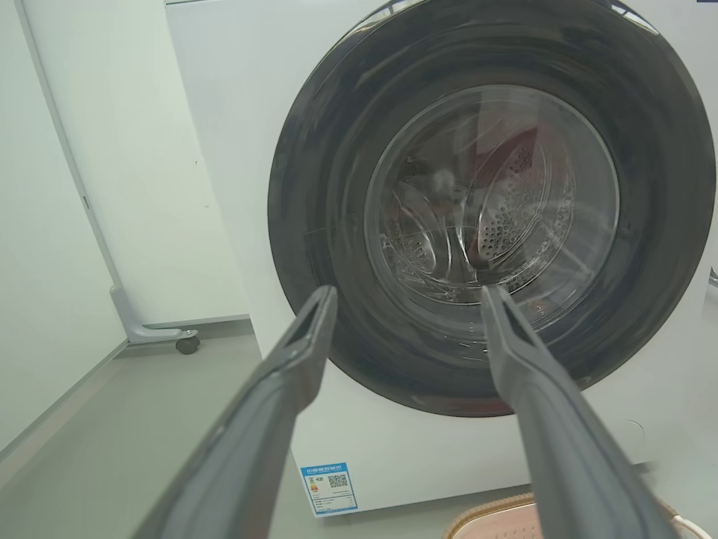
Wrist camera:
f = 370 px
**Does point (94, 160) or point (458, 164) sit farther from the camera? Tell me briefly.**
I'd go with point (94, 160).

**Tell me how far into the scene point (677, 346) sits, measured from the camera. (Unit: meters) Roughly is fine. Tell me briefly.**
About 0.45 metres.

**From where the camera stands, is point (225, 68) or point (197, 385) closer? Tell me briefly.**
It's point (225, 68).

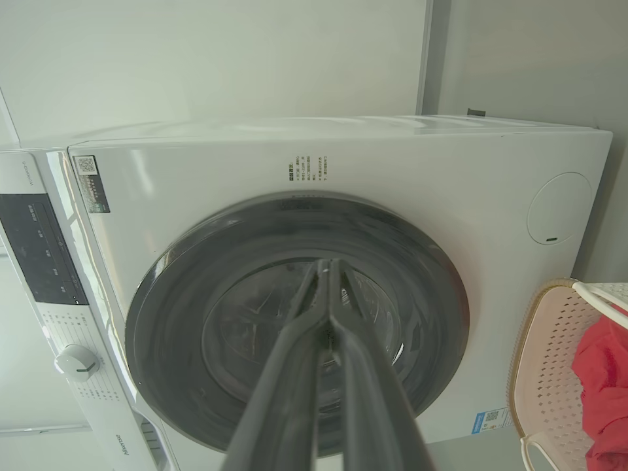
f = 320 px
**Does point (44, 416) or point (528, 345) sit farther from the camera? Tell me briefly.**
I'd go with point (44, 416).

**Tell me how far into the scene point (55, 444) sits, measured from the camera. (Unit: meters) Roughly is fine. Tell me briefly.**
About 1.48 metres.

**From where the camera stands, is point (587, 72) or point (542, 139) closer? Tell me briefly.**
It's point (542, 139).

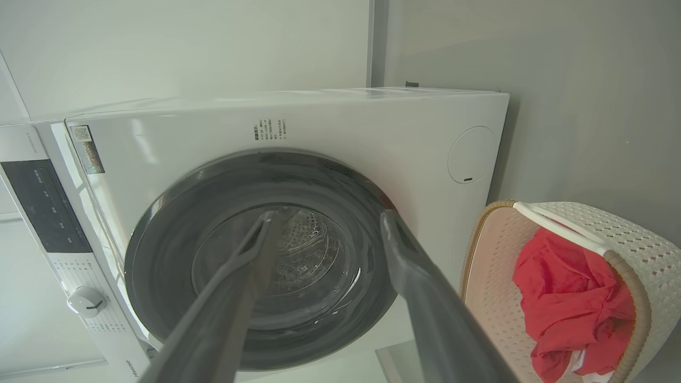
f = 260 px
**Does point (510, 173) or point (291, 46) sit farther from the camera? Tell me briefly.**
I'd go with point (291, 46).

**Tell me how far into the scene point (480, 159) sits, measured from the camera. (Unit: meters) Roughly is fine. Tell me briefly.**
About 0.51 metres.

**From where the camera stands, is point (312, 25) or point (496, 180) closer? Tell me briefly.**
It's point (496, 180).

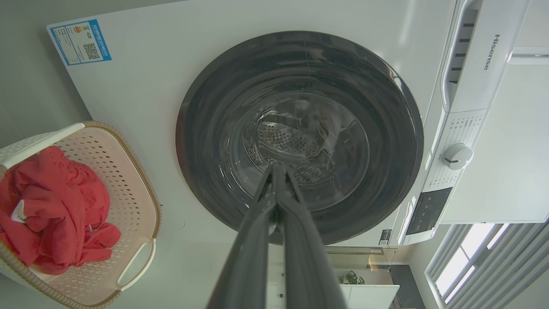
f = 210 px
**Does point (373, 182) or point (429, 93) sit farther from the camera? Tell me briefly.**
I'd go with point (373, 182).

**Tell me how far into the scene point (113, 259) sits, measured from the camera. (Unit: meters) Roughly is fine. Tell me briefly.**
About 0.42 metres.

